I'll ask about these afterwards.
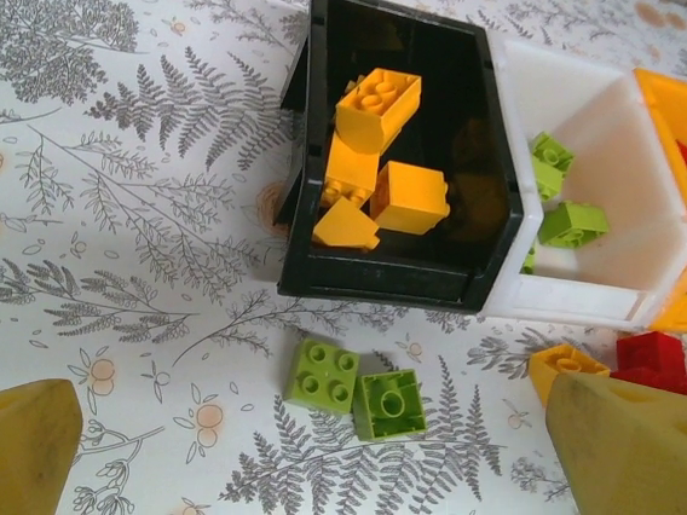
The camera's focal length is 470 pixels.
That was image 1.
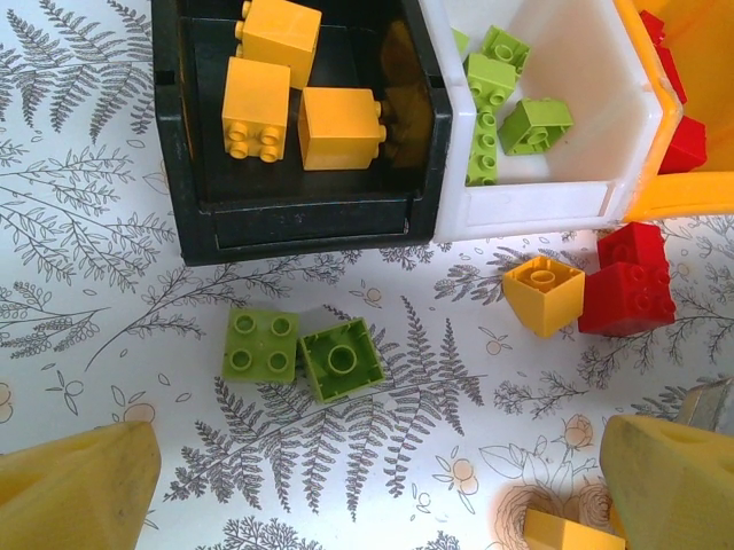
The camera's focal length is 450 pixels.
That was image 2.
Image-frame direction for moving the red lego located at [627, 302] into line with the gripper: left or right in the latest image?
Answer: Left
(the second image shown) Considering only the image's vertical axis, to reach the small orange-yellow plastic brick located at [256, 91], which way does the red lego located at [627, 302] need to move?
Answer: Up
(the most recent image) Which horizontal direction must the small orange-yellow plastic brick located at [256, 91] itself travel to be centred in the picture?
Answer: Right
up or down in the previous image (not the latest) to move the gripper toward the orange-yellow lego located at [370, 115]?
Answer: Up
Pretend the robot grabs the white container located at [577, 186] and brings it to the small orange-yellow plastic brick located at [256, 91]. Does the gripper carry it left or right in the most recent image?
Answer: Left
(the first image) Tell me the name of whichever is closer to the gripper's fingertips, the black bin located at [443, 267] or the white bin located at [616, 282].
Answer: The black bin
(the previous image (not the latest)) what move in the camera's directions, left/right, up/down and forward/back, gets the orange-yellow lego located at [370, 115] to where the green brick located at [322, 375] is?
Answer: Left 1.1 inches, down 5.4 inches, back 0.9 inches
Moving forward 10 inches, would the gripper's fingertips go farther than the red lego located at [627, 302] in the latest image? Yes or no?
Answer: Yes
